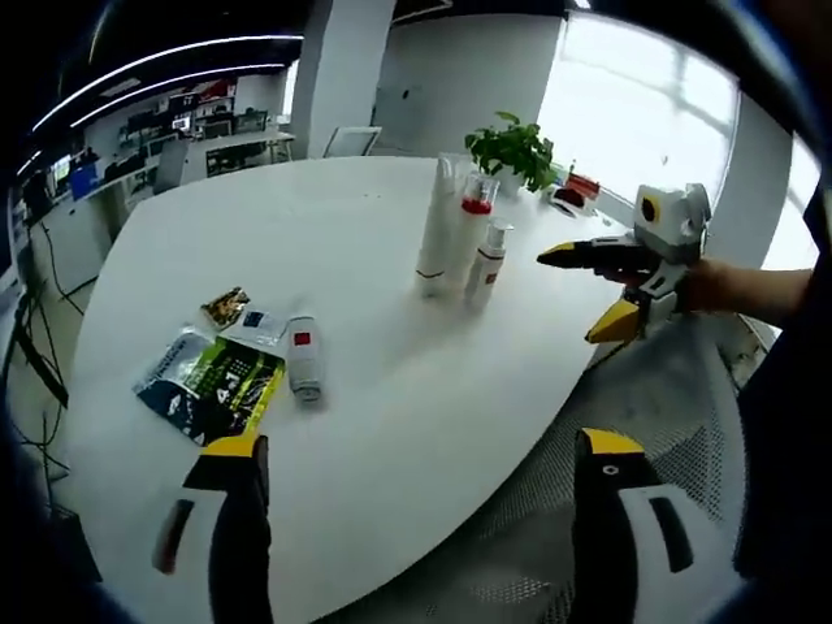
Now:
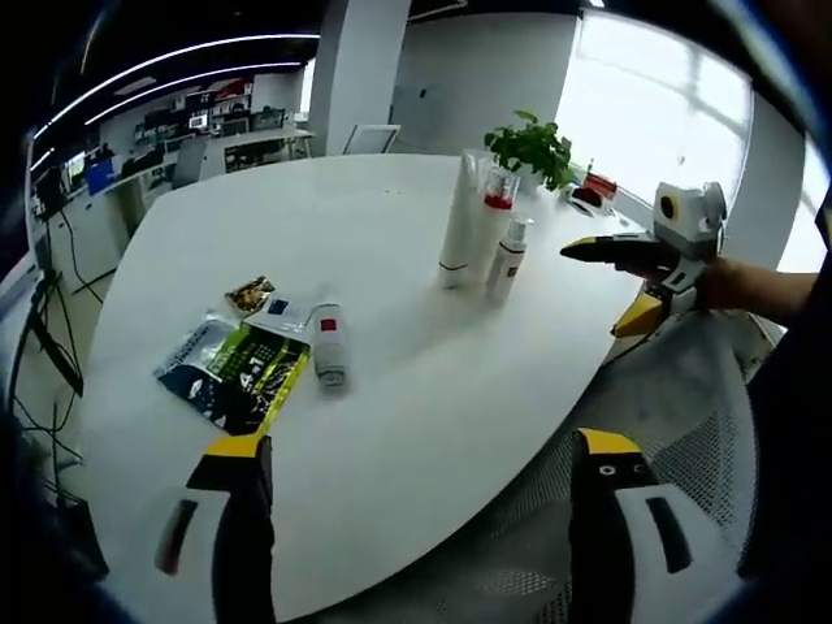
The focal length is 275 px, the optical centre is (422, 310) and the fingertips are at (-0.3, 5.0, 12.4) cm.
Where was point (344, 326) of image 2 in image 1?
[319, 339]
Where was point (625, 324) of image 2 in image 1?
[600, 331]
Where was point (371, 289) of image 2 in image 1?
[347, 298]
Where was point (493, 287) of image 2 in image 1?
[472, 295]
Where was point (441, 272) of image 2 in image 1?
[418, 280]
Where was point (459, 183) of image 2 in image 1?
[436, 188]
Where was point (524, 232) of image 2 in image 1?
[503, 237]
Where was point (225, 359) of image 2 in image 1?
[202, 374]
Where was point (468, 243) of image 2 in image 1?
[446, 250]
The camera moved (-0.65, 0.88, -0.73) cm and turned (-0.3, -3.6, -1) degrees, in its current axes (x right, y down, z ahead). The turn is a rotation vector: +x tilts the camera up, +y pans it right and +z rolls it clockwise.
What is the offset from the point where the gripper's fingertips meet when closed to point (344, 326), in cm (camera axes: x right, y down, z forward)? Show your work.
In image 1: (319, 339)
Lens distortion: small
Without the rotation = (319, 339) rotated by (0.3, 3.6, 1) degrees = (338, 335)
Disparity in y = 335 − 326 = 9 px, too small to triangulate
Depth by eye ≈ 29.6 cm
Right of the camera ≈ -8.7 cm
Down from the camera ≈ 1.7 cm
From the fingertips = (right, down, depth) − fingertips = (-8.7, 1.7, 29.6) − (-0.3, 5.0, 12.4) = (-8.4, -3.3, 17.2) cm
Is that point where the fingertips would close? no
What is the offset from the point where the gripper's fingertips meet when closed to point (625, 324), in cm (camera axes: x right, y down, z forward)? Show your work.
In image 1: (600, 331)
Lens distortion: too large to triangulate
Depth by eye ≈ 17.6 cm
Right of the camera ≈ 16.3 cm
Down from the camera ≈ 1.1 cm
From the fingertips = (right, down, depth) − fingertips = (16.3, 1.1, 17.6) − (-0.3, 5.0, 12.4) = (16.6, -3.9, 5.2) cm
Is that point where the fingertips would close? no
